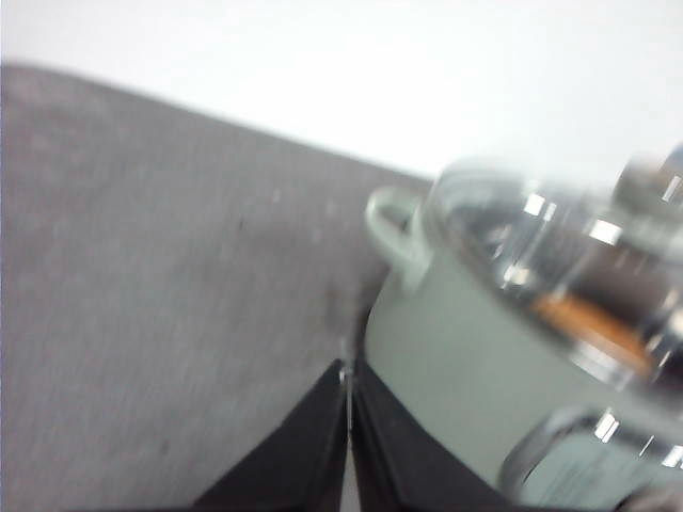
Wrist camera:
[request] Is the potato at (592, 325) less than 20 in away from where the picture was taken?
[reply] Yes
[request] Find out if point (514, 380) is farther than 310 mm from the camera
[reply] No
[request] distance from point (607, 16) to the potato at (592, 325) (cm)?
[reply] Roughly 55.1 cm in a straight line.
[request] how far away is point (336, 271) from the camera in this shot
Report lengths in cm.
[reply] The depth is 46.4 cm.
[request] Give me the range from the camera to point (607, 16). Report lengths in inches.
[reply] 26.3 in.
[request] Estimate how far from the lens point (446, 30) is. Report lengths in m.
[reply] Point (446, 30) sits about 0.664 m away.
